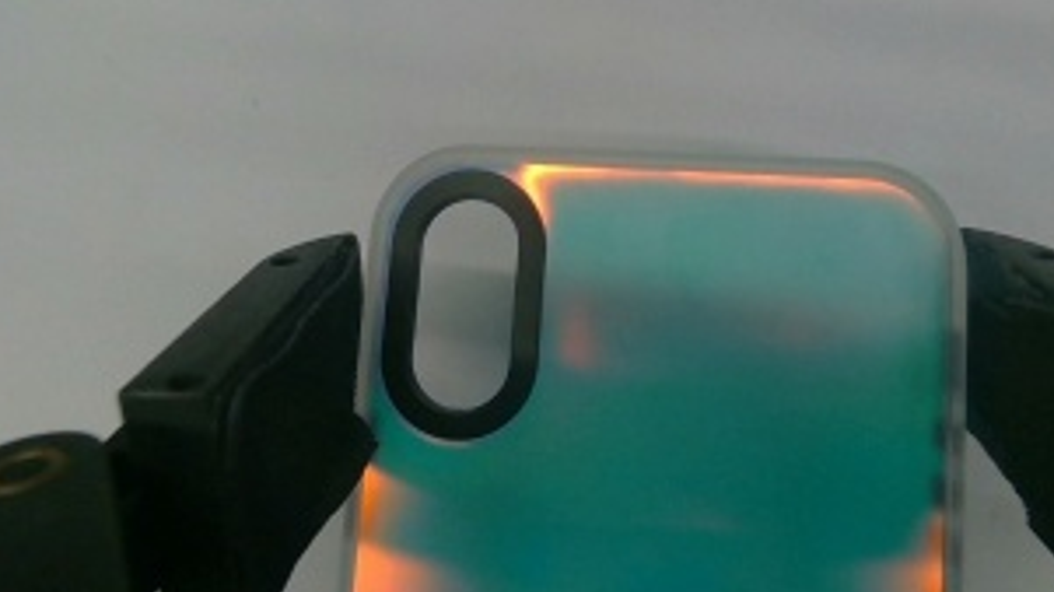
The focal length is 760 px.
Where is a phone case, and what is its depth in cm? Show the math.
Position in the image: (688, 495)
Edge pixels: (365, 399), (957, 399)
Apparent size = 957 - 365 = 592 px
True size ≈ 6.7 cm
Depth = focal length × true size / apparent size = 760 × 6.7 / 592 = 8.6 cm
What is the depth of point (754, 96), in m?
0.137
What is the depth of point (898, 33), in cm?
14.0
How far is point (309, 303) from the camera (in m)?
0.076
